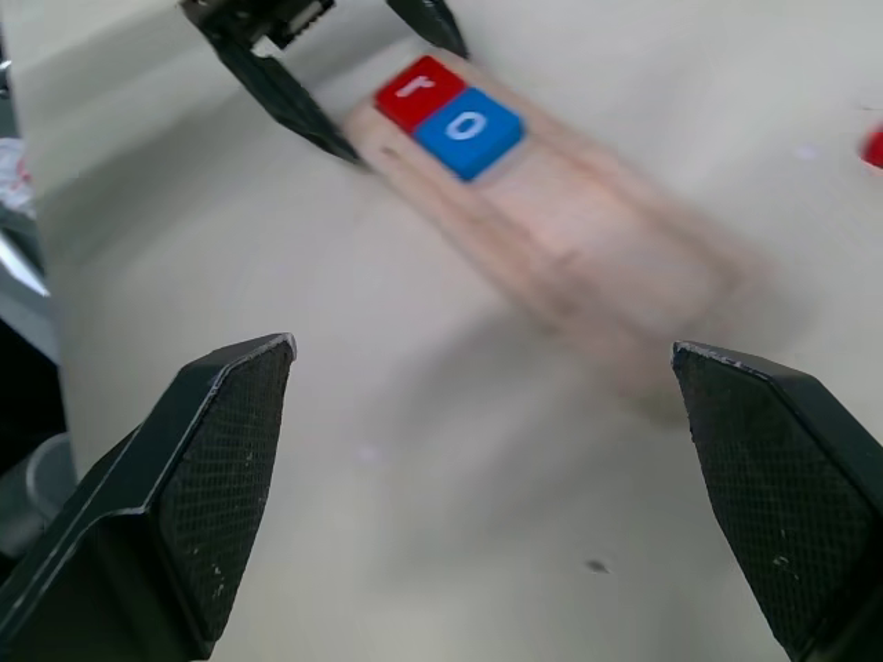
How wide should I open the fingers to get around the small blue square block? approx. 35 mm
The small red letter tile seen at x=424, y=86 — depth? approx. 242 mm
